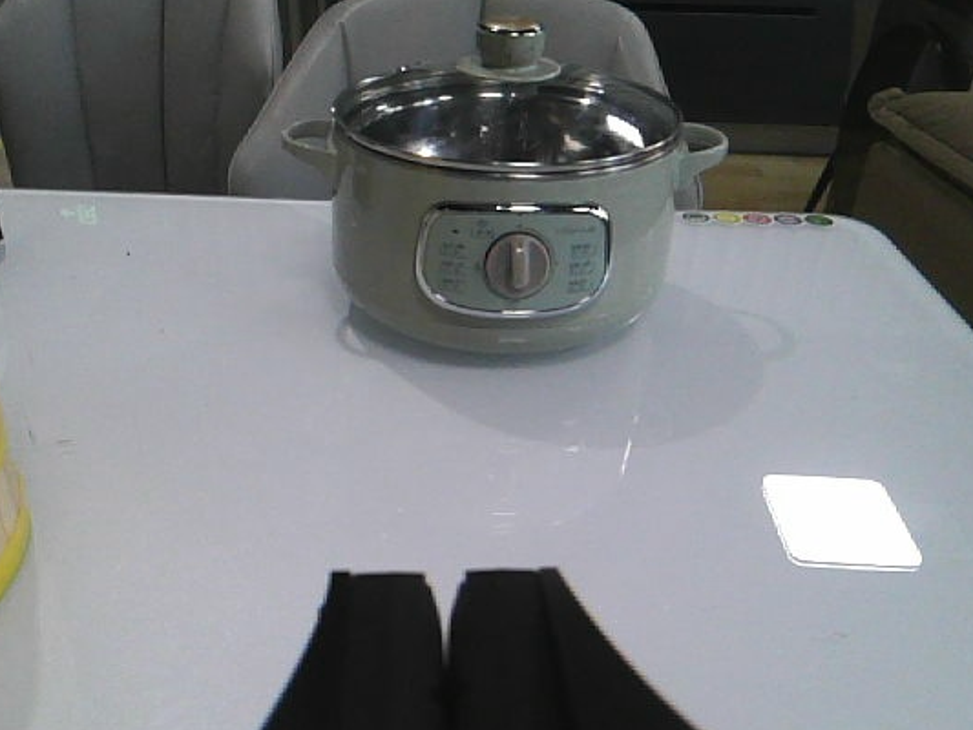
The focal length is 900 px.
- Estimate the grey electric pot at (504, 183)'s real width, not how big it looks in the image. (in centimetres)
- ~25.7 centimetres.
